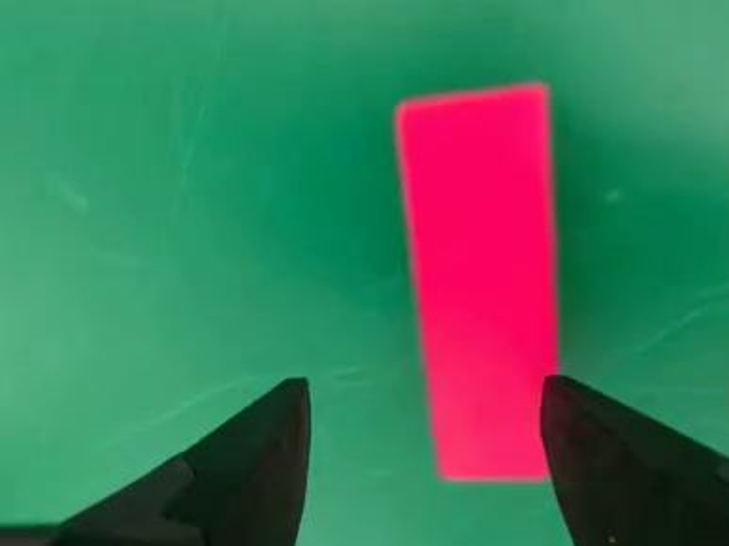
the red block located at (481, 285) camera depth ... 4 in
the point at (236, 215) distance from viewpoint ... 5 in
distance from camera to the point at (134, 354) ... 6 in
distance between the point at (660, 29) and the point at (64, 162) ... 5 in
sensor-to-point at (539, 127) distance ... 4 in
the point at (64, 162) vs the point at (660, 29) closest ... the point at (660, 29)
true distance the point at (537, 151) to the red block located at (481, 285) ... 1 in
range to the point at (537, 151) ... 4 in
